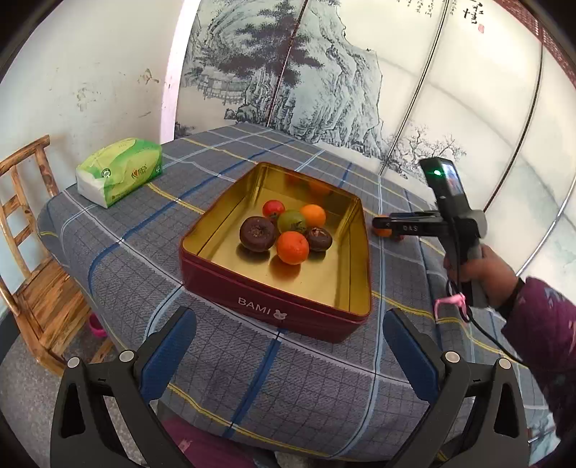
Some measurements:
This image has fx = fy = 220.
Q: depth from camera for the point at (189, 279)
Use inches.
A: ~7.2 in.
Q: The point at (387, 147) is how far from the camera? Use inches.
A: ~29.0 in.
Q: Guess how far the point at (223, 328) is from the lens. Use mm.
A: ~178 mm.
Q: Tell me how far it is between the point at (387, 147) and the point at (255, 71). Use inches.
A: ~23.6 in.
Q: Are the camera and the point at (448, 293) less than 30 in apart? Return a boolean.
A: True
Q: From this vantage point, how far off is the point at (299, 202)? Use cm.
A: ~37.1 cm.
